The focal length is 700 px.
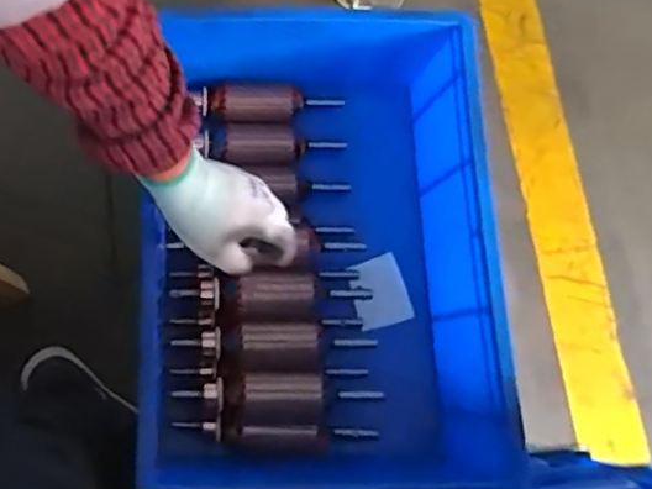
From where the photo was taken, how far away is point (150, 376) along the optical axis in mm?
669

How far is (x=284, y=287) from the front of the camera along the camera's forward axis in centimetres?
77.3

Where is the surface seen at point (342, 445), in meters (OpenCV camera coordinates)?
(0.012, 0.213, 0.796)

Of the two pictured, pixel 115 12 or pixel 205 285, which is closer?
pixel 115 12

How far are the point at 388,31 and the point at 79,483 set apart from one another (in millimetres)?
532

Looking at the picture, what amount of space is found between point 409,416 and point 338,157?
0.308 meters

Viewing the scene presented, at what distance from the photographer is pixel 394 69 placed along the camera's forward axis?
2.820 feet

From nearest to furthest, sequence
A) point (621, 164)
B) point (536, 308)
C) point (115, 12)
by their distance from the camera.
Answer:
point (115, 12) → point (536, 308) → point (621, 164)

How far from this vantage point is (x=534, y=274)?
48.07 inches

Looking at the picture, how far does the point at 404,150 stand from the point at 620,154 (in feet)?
2.002

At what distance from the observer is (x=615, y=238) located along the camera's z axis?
132.8 centimetres

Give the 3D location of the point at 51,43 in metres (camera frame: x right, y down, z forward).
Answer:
(-0.154, -0.112, 0.366)

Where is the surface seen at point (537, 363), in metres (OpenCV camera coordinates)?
(0.315, 0.178, 1.186)

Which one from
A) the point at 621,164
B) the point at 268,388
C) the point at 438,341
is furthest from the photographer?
the point at 621,164

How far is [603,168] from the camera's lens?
1347mm

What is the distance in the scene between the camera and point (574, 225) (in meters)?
1.246

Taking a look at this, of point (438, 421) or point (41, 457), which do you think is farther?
point (438, 421)

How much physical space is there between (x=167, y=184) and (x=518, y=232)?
0.825 m

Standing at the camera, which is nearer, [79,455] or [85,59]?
[85,59]

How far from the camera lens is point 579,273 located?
1.234 m

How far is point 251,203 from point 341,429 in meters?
0.317

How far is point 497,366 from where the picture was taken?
721mm

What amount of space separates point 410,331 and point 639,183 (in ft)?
2.248
